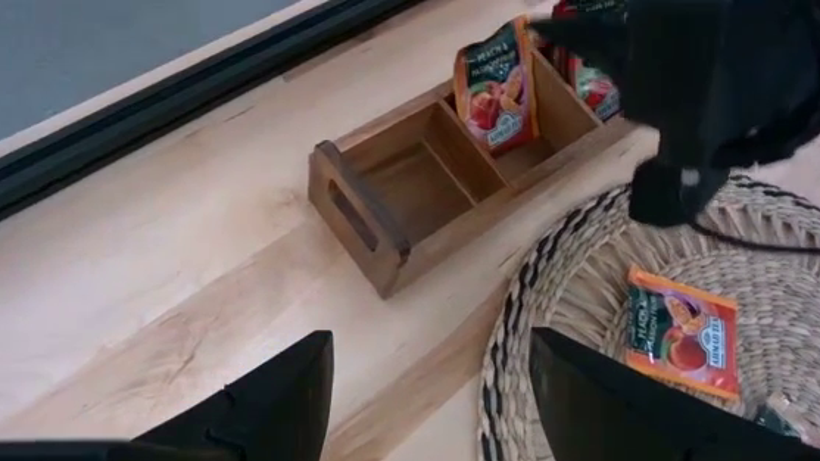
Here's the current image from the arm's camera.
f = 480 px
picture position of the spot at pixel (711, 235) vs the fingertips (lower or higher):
higher
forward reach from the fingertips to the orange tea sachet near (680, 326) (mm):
161
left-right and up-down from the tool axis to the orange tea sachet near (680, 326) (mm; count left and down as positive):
[-164, 74]
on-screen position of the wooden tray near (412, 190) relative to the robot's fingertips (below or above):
above
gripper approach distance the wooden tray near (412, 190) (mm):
191
